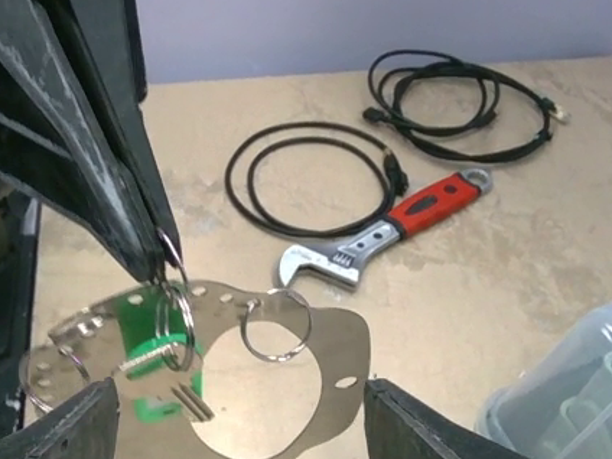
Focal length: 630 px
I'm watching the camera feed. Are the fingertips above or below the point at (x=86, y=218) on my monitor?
below
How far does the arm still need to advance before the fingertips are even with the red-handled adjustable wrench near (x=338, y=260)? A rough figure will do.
288 millimeters
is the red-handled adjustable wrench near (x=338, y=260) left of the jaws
no
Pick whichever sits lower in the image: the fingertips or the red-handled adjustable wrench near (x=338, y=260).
the fingertips
